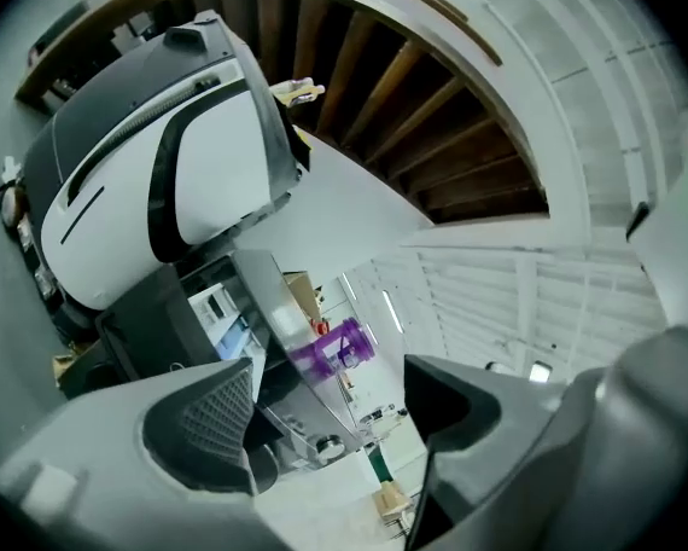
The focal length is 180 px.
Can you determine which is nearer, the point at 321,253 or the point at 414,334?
the point at 321,253

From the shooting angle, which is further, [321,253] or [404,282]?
[404,282]

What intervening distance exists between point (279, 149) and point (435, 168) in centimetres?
143.1

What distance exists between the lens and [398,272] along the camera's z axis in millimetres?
3648

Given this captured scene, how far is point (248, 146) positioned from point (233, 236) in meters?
1.166

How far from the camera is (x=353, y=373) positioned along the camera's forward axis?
6325mm

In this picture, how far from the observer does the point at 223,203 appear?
1.347 ft

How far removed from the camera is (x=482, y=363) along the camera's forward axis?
2465mm

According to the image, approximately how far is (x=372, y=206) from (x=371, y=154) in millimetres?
511

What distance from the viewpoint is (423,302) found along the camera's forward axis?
3343 mm

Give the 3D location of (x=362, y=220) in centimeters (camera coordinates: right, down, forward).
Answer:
(19.1, -55.4, 179.0)

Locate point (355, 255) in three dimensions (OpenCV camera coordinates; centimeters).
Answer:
(11.7, -20.2, 183.8)

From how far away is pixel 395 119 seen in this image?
100.7 centimetres

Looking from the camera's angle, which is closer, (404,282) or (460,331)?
(460,331)

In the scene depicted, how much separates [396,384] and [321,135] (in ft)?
22.284

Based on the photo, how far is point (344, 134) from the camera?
1.373 metres

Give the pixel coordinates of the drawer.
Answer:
(219, 320)

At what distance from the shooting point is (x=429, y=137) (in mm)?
1037
